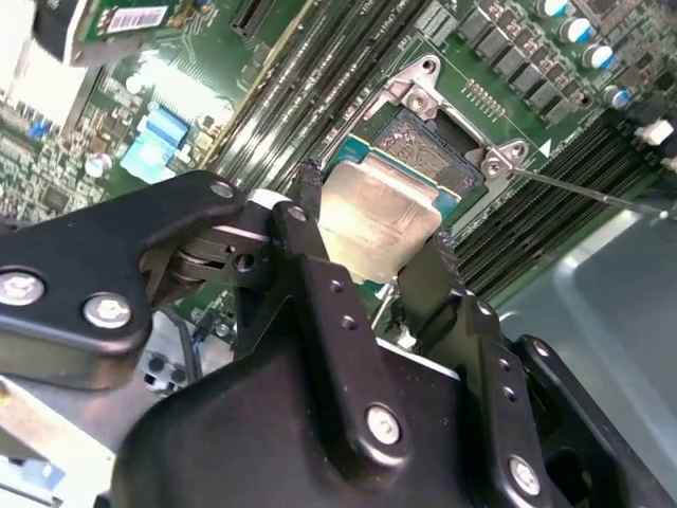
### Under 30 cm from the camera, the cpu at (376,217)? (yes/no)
Yes.

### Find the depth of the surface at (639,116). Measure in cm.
16 cm.

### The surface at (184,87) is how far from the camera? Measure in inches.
7 in.

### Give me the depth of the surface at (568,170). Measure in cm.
19 cm.

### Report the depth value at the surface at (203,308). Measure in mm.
244 mm.

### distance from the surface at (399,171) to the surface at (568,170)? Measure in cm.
10 cm.

